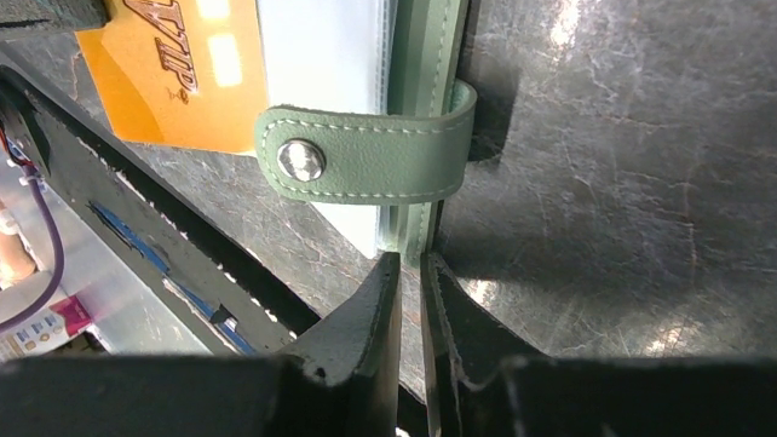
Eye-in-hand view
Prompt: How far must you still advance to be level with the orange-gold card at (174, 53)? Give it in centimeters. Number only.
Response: 4.3

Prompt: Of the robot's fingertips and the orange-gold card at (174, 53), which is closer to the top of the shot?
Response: The orange-gold card at (174, 53)

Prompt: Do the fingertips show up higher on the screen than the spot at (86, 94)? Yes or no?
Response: No

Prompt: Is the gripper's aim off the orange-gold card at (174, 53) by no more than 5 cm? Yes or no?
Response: No

